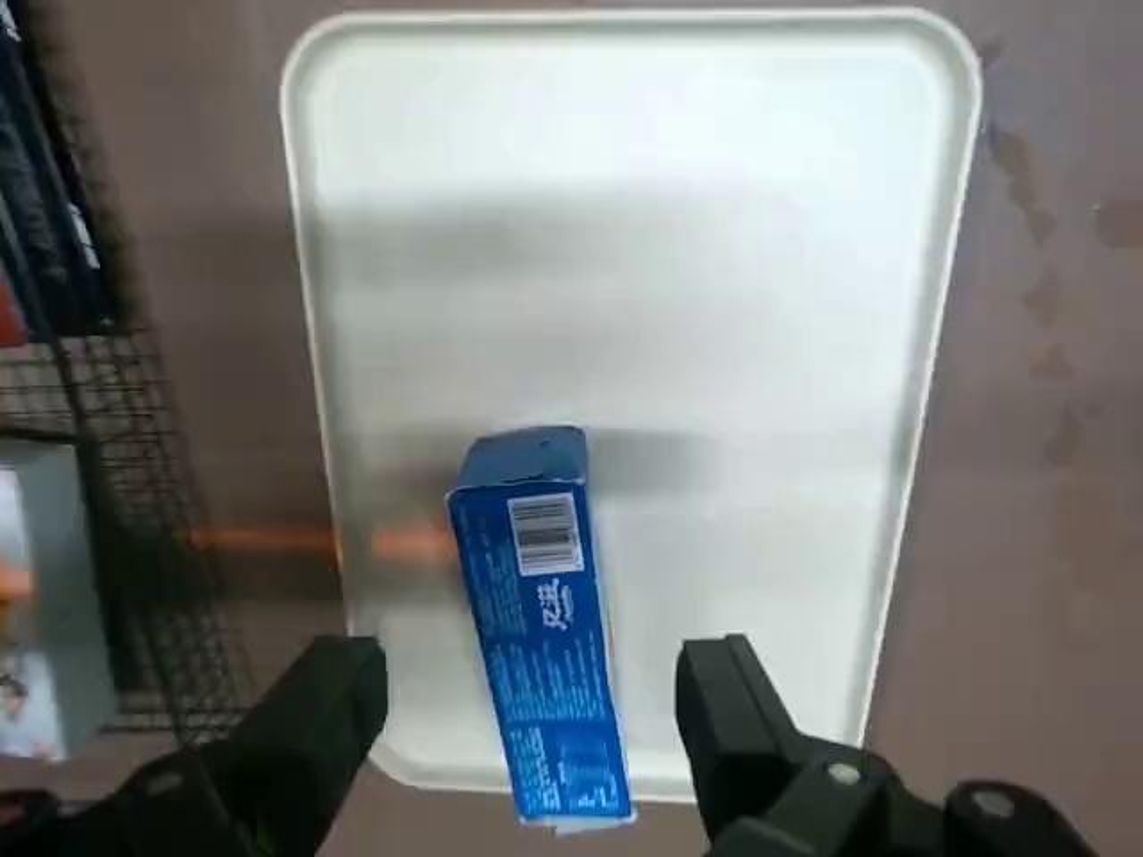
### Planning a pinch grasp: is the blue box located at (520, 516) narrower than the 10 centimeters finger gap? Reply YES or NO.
YES

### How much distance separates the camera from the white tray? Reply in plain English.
From the lens, the white tray is about 28.7 centimeters away.

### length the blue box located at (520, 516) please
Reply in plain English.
At full length, the blue box located at (520, 516) measures close to 18.6 centimeters.

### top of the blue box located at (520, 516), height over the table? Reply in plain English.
Measured up from the table, the highest point of the blue box located at (520, 516) is at 6.2 centimeters.

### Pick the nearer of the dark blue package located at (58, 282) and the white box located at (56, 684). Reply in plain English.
Of the white box located at (56, 684) and the dark blue package located at (58, 282), the one nearer the lens is the dark blue package.

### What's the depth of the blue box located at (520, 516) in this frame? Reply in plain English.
The z-distance from the camera to the blue box located at (520, 516) is 26.8 centimeters.

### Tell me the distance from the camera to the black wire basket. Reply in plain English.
The black wire basket sits 32.2 centimeters from the camera.

